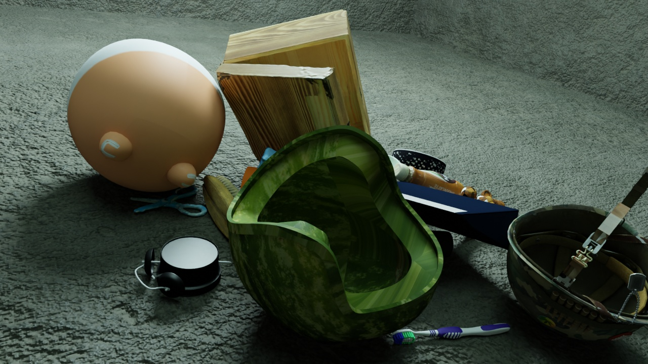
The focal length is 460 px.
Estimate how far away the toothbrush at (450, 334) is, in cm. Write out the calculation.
Opposite edges: (391, 337), (508, 330)
Physical span across the view ≈ 16.1 cm
Span in the image = sqrt((508 - 391)^2 + (337 - 330)^2) = 117 px
Distance from the camera = focal length * physical span / span in the image = 460 * 16.1 / 117 = 63.3 cm
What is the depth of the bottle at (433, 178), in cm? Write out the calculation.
Opposite edges: (395, 168), (463, 185)
Physical span across the view ≈ 14.5 cm
Span in the image = sqrt((463 - 395)^2 + (185 - 168)^2) = 70 px
Distance from the camera = focal length * physical span / span in the image = 460 * 14.5 / 70 = 95.3 cm
